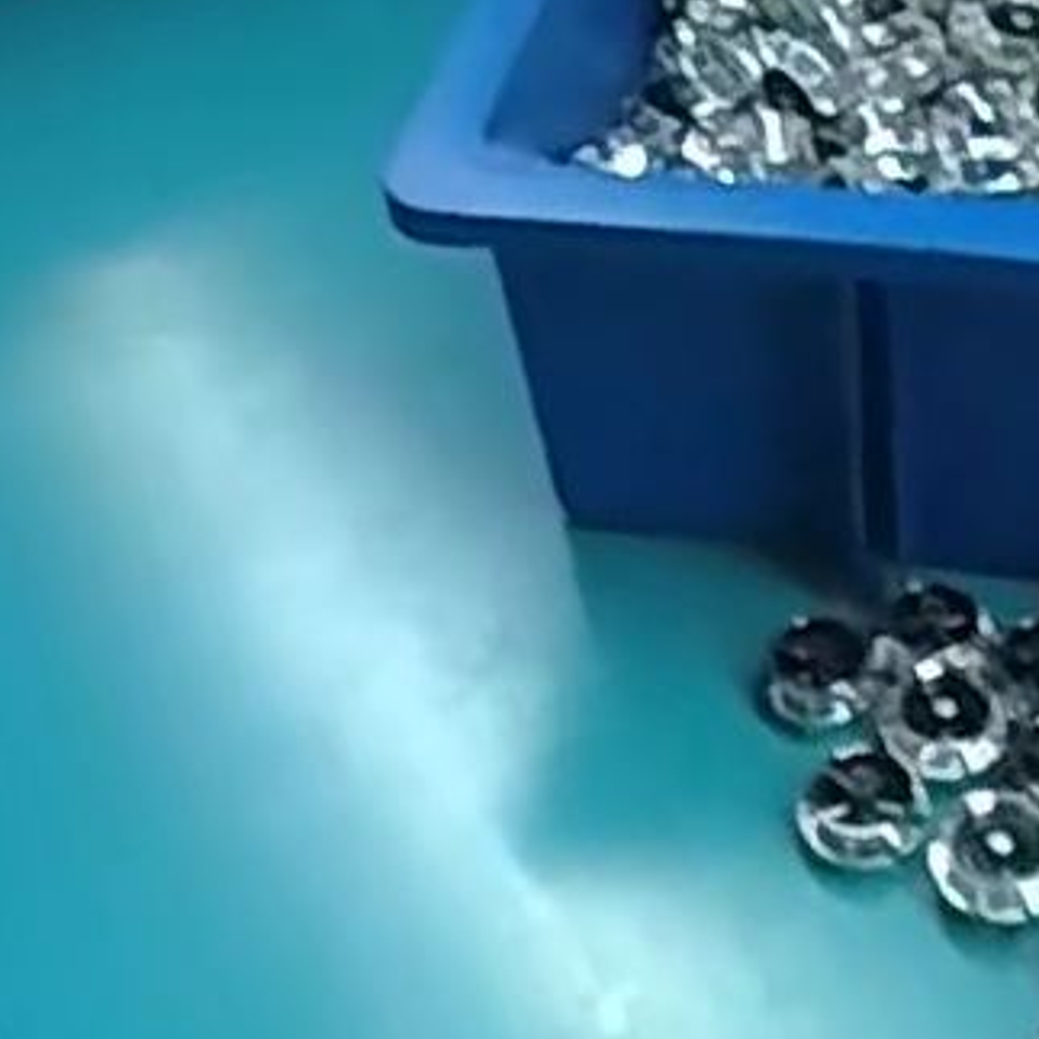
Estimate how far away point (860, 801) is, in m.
0.411
